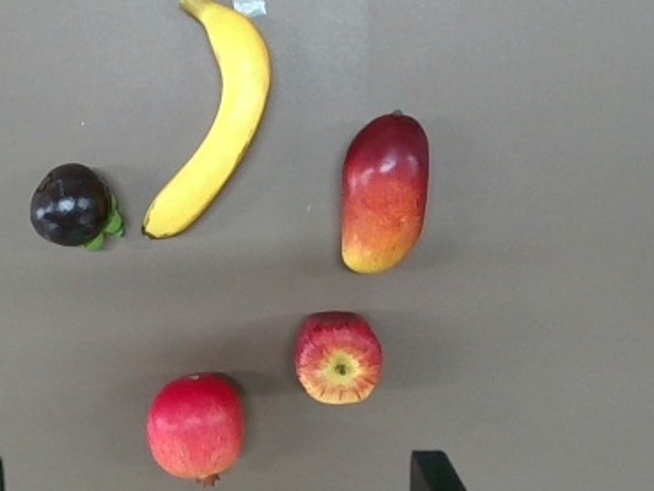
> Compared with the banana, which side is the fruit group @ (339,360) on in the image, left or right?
right
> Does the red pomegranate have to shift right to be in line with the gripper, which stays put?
yes
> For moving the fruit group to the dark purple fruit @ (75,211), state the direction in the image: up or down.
up
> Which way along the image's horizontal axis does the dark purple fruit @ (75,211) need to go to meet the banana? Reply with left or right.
right
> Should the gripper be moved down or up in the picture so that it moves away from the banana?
down
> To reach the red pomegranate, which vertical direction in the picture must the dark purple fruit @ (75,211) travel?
down
